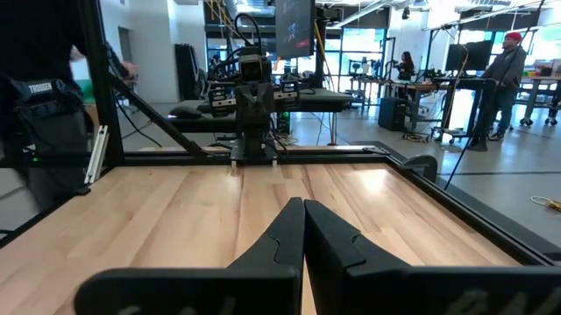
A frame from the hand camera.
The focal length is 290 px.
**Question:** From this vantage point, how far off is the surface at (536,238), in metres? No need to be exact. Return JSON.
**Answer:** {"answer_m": 2.05}

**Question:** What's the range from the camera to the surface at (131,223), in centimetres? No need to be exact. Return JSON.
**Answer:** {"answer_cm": 47}

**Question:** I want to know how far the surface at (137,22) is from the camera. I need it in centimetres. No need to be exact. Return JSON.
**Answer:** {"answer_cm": 560}

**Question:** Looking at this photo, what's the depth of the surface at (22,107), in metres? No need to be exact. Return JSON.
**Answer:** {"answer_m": 0.69}

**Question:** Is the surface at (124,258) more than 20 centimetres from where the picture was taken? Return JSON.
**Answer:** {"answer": true}

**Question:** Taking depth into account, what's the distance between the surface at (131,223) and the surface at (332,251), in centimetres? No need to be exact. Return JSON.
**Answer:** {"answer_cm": 49}

